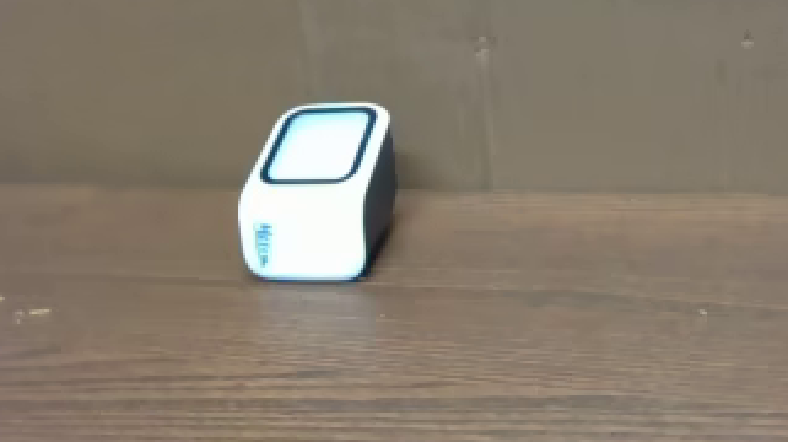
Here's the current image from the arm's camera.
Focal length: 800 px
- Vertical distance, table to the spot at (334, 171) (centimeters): 6.9
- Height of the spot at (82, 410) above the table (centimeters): 0.0
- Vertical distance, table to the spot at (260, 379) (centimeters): 0.0
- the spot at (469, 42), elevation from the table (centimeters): 12.4
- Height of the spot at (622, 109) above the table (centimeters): 6.8
